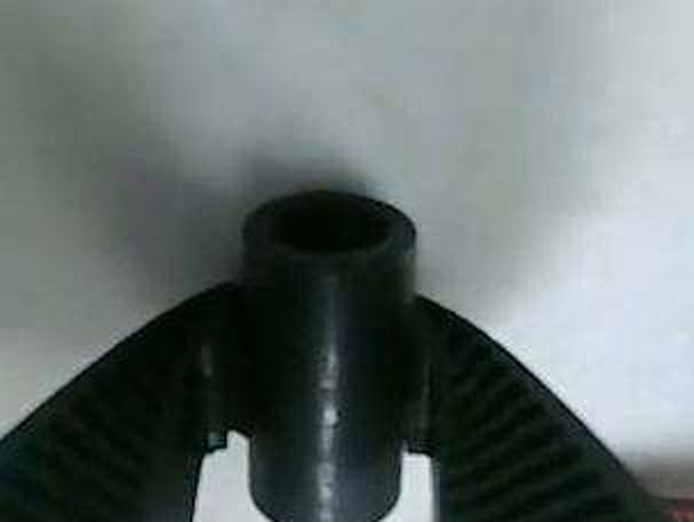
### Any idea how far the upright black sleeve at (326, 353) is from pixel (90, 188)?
4.4 centimeters

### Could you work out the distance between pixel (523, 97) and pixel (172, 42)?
4.6 centimeters

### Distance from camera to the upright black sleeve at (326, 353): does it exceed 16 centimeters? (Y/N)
N

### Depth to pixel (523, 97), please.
13.2 centimeters

